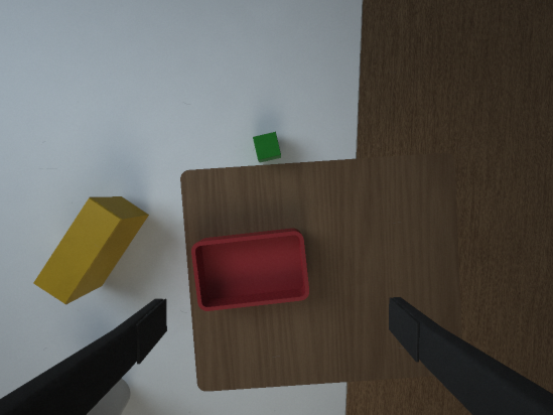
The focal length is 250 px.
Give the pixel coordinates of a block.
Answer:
(267,147)

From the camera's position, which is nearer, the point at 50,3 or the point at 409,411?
the point at 50,3

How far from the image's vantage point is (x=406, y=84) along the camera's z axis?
1225mm

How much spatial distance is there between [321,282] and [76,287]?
34.7 cm

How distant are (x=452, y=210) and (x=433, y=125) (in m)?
1.05

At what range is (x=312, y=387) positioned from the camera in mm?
419

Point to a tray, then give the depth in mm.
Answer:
(250, 269), 406 mm

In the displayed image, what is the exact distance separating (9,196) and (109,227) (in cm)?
22.1

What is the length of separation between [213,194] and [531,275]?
1.69m

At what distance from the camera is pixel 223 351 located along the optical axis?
1.367ft

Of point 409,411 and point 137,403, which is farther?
point 409,411

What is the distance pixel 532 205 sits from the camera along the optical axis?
125.2cm

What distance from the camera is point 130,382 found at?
0.42 metres

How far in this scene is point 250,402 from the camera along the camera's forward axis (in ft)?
1.38

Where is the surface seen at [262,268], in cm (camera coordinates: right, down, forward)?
(-2.2, 9.7, 40.6)

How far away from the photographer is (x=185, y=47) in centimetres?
39.1

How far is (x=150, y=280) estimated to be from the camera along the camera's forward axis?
412mm

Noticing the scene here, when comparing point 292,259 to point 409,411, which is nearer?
point 292,259

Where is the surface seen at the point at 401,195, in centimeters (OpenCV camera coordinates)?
(20.1, -1.9, 40.0)
